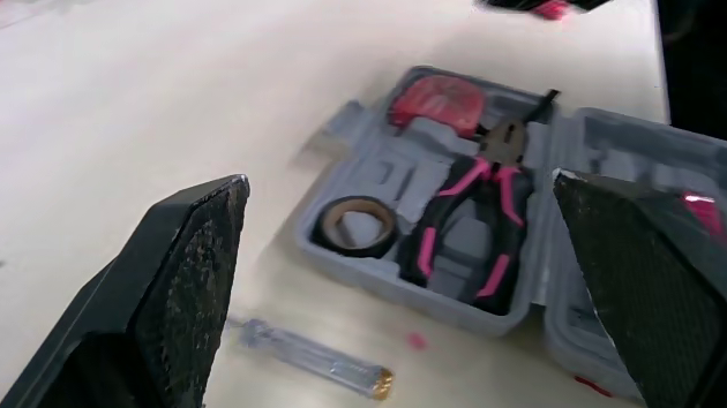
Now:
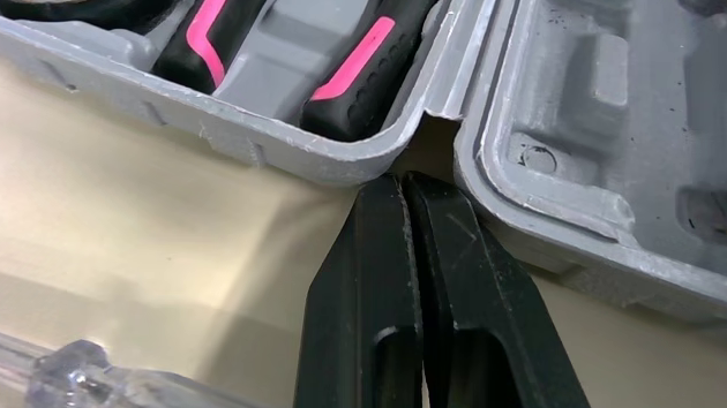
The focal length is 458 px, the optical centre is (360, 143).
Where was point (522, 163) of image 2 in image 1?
[573, 324]
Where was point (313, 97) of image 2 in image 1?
[478, 294]
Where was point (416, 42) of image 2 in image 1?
[516, 264]
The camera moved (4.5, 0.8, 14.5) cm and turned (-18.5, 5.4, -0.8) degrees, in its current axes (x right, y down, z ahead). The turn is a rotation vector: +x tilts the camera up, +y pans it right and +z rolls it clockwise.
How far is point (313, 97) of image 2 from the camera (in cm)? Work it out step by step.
Same point in image 1: (478, 294)
Lens distortion: small
Without the rotation = (478, 294) rotated by (18.5, -5.4, 0.8) degrees = (427, 141)
Disparity in x = 427 - 313 = 114 px
Pixels from centre = 427 - 360 = 67 px
Depth = (focal length * move right - pixels from centre * move ahead) / disparity = (458 * 4.5 - 67 * 14.5) / 114 = (2061 - 971.5) / 114 = 1089.5 / 114 = 9.6 cm
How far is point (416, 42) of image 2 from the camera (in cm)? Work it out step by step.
Same point in image 1: (516, 264)
Lens distortion: small
Without the rotation = (516, 264) rotated by (18.5, -5.4, 0.8) degrees = (464, 114)
Disparity in y = 114 - 42 = 72 px
Pixels from centre = 114 - 143 = -29 px
Depth = (focal length * move down - pixels from centre * move ahead) / disparity = (458 * 0.8 - (-29) * 14.5) / 72 = (366.4 - (-420.5)) / 72 = 786.9 / 72 = 10.9 cm
